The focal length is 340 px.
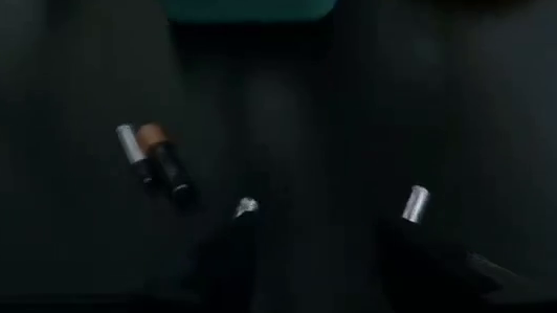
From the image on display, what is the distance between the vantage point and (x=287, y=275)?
5.78 inches

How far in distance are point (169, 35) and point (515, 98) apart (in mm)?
243

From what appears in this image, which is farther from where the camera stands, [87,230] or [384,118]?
[384,118]

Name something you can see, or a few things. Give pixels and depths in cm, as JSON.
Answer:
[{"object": "stray silver battery", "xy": [417, 204], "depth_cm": 16.2}, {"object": "dark battery", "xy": [165, 163], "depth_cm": 17.7}]

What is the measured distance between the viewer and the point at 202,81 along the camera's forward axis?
0.231m

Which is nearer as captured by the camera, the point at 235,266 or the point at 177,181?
the point at 235,266

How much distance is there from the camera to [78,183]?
0.613 feet

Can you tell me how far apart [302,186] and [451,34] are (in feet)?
0.535

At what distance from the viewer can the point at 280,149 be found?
0.189m

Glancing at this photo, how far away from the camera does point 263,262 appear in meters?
0.151

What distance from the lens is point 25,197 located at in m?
0.184

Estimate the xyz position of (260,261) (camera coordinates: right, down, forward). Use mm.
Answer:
(-8, 47, 152)

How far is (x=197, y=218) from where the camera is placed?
16.8 centimetres

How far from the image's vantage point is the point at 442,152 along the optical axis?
0.588 ft

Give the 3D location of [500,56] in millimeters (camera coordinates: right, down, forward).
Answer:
(145, -66, 221)

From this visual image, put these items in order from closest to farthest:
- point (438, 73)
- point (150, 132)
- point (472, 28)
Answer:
point (150, 132) < point (438, 73) < point (472, 28)

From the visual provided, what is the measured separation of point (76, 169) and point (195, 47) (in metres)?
0.120

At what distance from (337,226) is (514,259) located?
2.99 inches
